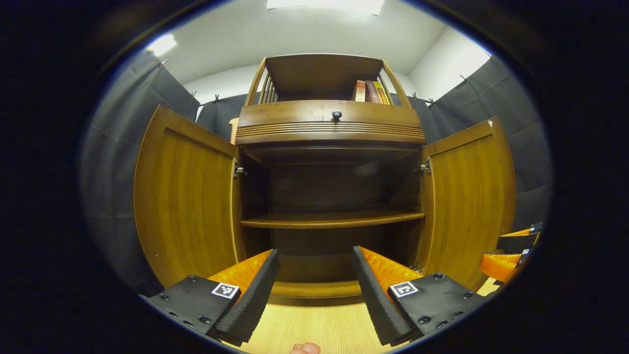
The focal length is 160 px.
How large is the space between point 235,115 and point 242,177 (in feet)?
2.729

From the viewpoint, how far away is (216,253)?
0.270 meters

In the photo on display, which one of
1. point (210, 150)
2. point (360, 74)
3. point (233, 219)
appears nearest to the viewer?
point (210, 150)

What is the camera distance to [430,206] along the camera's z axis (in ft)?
1.182

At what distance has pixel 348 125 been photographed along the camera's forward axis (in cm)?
41.4

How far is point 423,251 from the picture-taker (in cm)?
34.9

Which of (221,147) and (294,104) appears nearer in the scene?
(221,147)

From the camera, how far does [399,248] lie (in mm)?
511

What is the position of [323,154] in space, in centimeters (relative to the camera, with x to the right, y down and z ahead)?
(3.4, -9.4, 50.5)

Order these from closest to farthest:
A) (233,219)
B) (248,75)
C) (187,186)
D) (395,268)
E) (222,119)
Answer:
(395,268) < (187,186) < (233,219) < (222,119) < (248,75)

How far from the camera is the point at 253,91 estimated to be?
48.7cm

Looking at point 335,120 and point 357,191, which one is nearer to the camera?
point 335,120

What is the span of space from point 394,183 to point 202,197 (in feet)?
2.238

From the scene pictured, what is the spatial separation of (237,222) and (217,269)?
163 mm

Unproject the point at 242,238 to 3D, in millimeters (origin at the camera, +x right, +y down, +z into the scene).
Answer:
(-206, 194, 397)

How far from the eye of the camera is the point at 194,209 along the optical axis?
0.780 ft

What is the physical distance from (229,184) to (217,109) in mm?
1052

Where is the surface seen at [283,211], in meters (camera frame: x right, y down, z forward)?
(-0.137, 0.170, 0.712)

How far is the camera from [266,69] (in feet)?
1.994

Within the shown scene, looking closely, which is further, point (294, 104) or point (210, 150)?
point (294, 104)

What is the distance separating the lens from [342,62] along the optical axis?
583mm

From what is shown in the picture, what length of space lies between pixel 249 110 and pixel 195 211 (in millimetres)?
369

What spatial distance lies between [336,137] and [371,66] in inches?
25.04
